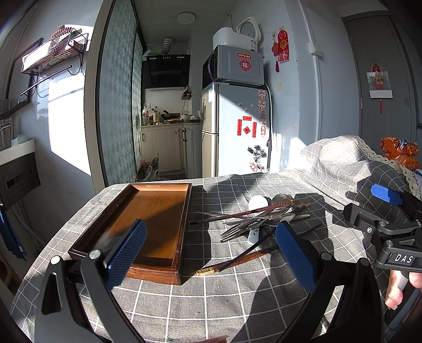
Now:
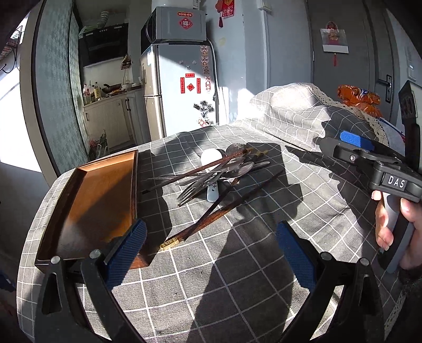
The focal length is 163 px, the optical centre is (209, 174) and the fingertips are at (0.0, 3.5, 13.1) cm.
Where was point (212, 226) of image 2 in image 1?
[246, 265]
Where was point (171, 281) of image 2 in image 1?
[197, 302]
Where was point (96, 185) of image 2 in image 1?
[147, 205]
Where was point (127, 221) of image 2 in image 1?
[171, 244]
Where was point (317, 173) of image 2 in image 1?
[351, 229]
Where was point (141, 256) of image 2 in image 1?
[176, 275]
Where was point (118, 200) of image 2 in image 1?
[166, 224]
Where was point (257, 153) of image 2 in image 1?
[300, 205]
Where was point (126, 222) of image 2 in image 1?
[170, 244]
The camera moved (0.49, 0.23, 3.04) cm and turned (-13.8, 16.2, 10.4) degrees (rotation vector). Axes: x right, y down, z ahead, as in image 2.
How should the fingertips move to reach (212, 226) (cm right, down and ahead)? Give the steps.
In image 1: (246, 265)
Lens distortion: too large to triangulate
Estimated depth ≈ 19.7 cm
Right of the camera ≈ 0.4 cm
Down from the camera ≈ 6.6 cm
From the fingertips = (right, down, depth) − fingertips = (0.4, 6.6, 19.7) − (0.0, 3.5, 13.1) = (0.4, 3.1, 6.6) cm
Between the fingers? no
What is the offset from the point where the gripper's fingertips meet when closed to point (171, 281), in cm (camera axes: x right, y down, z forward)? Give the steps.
In image 1: (197, 302)
Lens distortion: too large to triangulate
Estimated depth ≈ 13.6 cm
Right of the camera ≈ -3.9 cm
Down from the camera ≈ 10.9 cm
From the fingertips = (right, down, depth) − fingertips = (-3.9, 10.9, 13.6) − (0.0, 3.5, 13.1) = (-3.9, 7.4, 0.5) cm
Between the fingers? no
